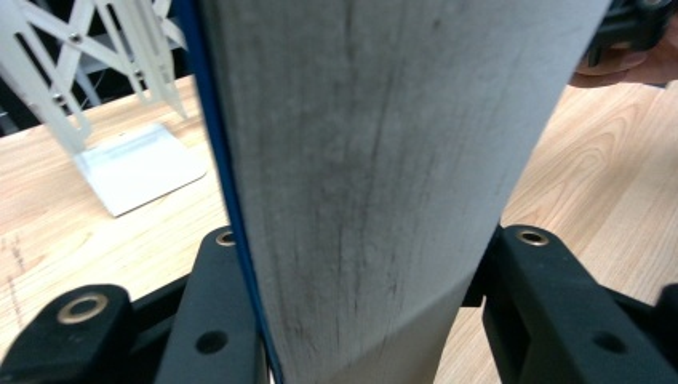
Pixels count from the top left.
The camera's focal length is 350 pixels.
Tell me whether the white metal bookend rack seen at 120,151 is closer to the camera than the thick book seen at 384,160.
No
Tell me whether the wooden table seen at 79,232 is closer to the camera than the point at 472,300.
No
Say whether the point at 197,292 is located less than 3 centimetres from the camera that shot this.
No
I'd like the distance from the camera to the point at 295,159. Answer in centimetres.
About 4.2 centimetres from the camera.
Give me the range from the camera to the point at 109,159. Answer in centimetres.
Estimated at 34.5 centimetres.
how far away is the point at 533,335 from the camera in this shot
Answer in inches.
It's about 2.4 inches away.
